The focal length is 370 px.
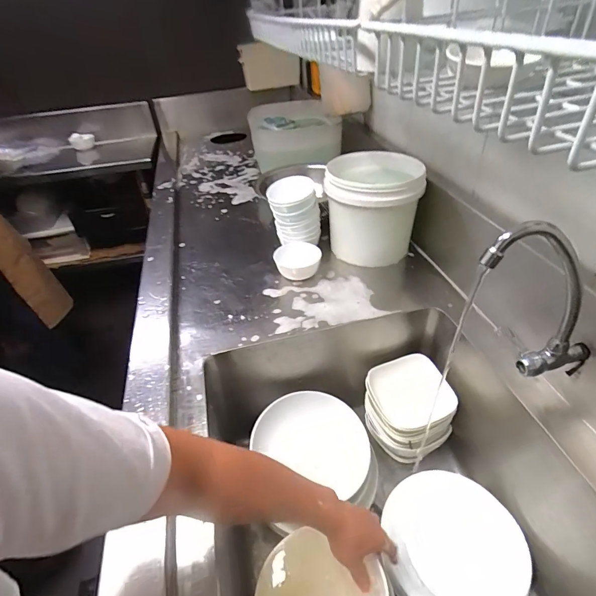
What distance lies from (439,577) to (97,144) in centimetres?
196.5

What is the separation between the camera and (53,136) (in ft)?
5.510

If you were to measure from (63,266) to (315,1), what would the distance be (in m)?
1.555

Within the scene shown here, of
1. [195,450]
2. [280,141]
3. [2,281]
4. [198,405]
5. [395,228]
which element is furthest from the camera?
[2,281]

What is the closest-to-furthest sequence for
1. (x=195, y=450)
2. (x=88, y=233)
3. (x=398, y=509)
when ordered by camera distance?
(x=195, y=450), (x=398, y=509), (x=88, y=233)

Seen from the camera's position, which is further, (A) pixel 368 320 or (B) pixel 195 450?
(A) pixel 368 320

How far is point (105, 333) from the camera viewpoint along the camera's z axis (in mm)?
1994

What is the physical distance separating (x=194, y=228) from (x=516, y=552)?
3.377 ft

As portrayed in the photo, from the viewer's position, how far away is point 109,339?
2.008 m

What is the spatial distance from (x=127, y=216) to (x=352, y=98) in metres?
1.142

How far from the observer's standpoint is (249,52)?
1.512 m

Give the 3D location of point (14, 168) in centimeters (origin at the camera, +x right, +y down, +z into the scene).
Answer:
(-117.7, -53.8, 153.3)

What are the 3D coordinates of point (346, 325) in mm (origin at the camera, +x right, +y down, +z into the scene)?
(96, 55, 726)

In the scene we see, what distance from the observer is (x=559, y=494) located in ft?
2.040

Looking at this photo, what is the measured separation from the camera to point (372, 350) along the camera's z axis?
0.804 m

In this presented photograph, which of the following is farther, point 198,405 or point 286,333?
point 286,333

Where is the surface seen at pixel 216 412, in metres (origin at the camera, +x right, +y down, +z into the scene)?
(-0.155, 0.219, 0.705)

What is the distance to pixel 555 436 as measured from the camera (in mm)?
599

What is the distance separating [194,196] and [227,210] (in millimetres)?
183

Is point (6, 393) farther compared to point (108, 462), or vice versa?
point (108, 462)

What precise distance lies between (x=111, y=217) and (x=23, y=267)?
422 millimetres

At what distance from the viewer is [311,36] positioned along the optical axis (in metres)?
0.556

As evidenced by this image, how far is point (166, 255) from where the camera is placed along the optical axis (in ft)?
3.148
